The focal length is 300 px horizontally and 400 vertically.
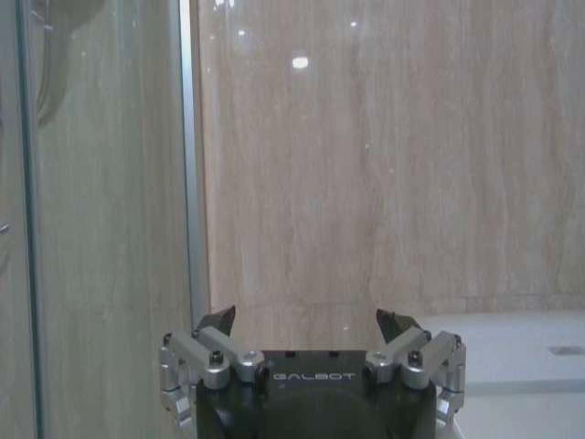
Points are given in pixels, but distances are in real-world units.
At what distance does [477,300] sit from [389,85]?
402mm

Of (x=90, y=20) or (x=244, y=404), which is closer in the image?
(x=244, y=404)

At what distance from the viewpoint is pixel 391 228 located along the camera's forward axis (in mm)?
656

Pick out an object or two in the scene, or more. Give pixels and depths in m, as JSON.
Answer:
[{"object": "beige tile wall", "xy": [385, 165], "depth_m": 0.660}]

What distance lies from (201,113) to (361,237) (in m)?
0.42

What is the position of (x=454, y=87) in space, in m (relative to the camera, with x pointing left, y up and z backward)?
(-0.356, 0.233, -0.652)

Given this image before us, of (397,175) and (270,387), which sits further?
(397,175)

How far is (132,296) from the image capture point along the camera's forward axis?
68.2cm

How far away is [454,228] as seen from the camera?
25.31 inches

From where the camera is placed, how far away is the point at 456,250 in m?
0.64

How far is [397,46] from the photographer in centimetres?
66.6

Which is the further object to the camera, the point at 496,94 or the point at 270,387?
the point at 496,94

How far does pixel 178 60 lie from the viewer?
673 mm

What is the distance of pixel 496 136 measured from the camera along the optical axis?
641 mm

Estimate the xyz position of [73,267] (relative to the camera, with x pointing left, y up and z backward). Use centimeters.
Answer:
(52.4, -7.2, -69.9)

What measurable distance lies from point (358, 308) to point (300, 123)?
1.119ft

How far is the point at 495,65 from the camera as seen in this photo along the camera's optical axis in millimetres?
646
